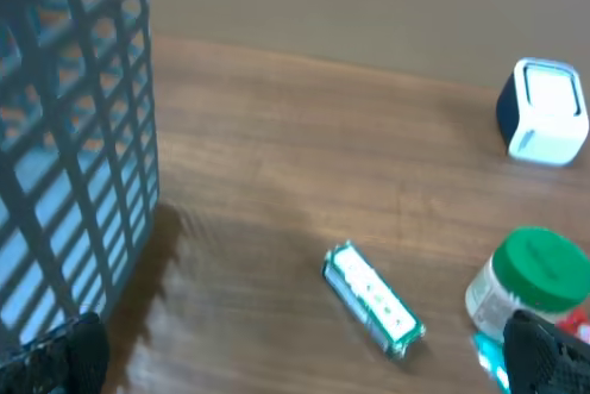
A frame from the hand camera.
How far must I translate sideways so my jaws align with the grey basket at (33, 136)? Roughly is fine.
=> left 109 millimetres
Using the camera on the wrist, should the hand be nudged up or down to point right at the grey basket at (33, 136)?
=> up
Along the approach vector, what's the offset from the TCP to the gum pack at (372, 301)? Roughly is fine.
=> 172 millimetres
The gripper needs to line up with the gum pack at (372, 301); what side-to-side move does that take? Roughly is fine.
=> right 52 millimetres
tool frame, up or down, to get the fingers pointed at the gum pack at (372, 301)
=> down
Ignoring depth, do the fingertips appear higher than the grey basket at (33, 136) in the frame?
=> no
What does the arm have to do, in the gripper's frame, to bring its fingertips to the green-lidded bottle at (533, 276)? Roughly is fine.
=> right 161 millimetres, down 100 millimetres, forward 151 millimetres
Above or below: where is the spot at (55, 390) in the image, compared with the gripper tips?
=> below
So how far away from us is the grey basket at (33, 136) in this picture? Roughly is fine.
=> 152 millimetres
